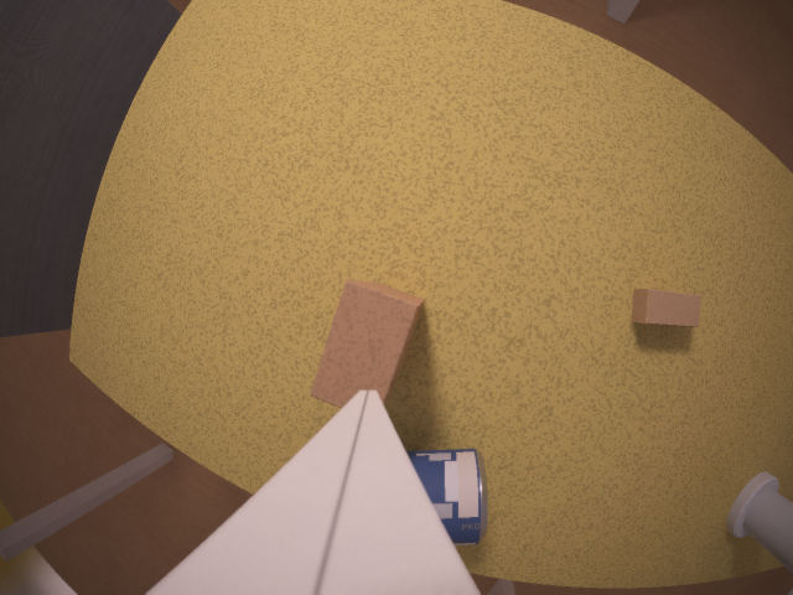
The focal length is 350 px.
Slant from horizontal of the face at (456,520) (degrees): 10°
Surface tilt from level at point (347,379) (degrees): 0°
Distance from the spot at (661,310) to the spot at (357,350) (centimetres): 22.7cm
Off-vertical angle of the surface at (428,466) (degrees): 18°
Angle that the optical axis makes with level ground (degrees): 83°
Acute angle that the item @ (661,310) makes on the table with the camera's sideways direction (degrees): 4°
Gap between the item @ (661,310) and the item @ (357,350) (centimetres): 17.2cm
